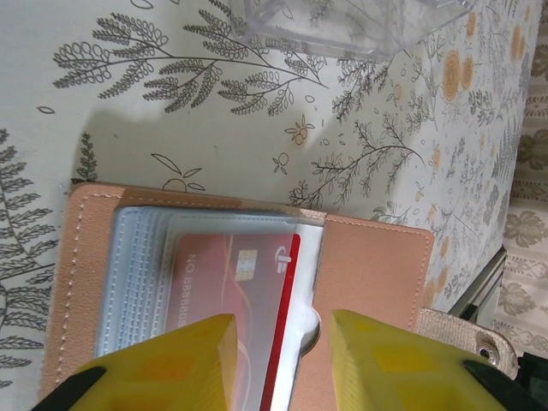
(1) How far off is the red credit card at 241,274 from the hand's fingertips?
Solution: Around 2.7 centimeters to the red credit card at 241,274.
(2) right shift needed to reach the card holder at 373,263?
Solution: yes
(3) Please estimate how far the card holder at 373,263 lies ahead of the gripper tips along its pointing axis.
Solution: Approximately 5.9 centimeters.
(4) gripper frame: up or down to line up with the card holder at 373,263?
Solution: In the gripper's frame, the vertical direction toward the card holder at 373,263 is down.
